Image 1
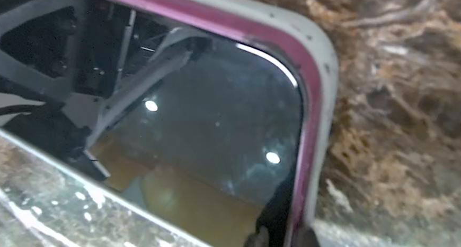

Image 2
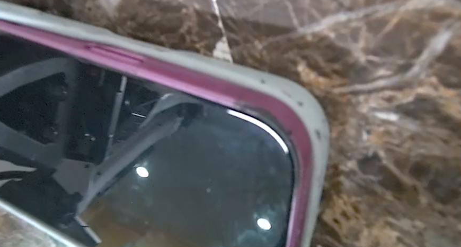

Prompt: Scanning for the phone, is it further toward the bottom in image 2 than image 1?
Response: yes

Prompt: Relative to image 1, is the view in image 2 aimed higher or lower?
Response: higher

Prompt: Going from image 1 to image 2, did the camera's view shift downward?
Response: no

